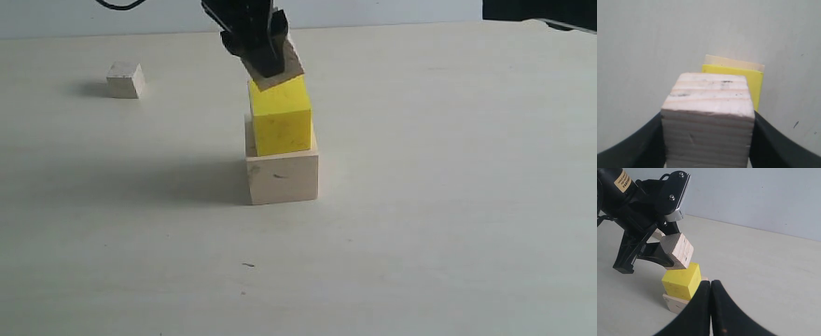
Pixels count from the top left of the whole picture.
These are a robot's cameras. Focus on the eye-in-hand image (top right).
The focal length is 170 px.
Distance the end effector must still advance to draw even with the yellow cube near (753, 82)?
[A] 0.05m
[B] 0.25m
[C] 0.11m
=> A
Does the yellow cube near (753, 82) sit on the left-hand side of the gripper in this picture?
[A] No
[B] Yes
=> A
Robot: what's my move to the grainy cube near (709, 119) in my own frame, on all axes?
[A] left 0.00m, down 0.02m, back 0.03m
[B] left 0.00m, up 0.02m, back 0.03m
=> B
